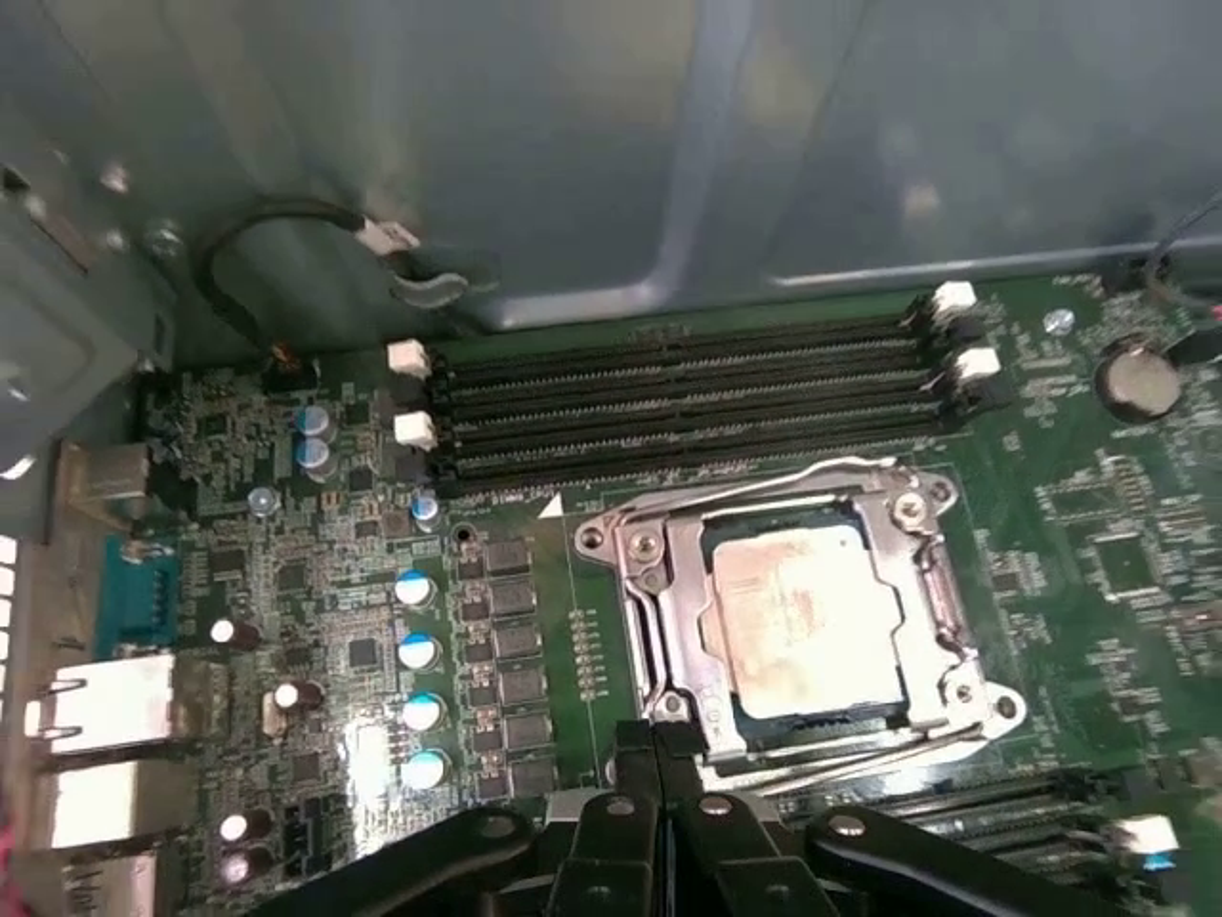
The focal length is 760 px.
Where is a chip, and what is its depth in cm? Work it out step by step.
Pixel: (524, 686)
Edge pixels: (498, 690), (545, 681)
Span in the image = sqrt((545 - 498)^2 + (690 - 681)^2) = 48 px
Actual span: about 1.1 cm
Depth = focal length * actual span / span in the image = 760 * 1.1 / 48 = 17.4 cm
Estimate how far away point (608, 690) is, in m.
0.182
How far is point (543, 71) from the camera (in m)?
0.140
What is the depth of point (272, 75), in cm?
13.1
